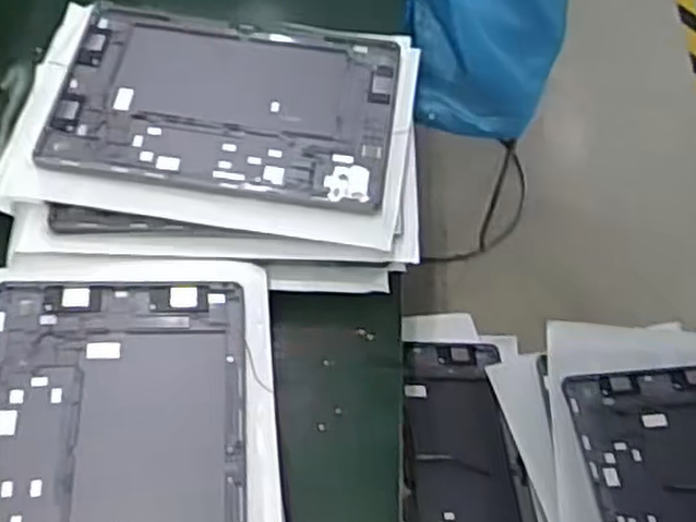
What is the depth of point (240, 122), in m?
0.62
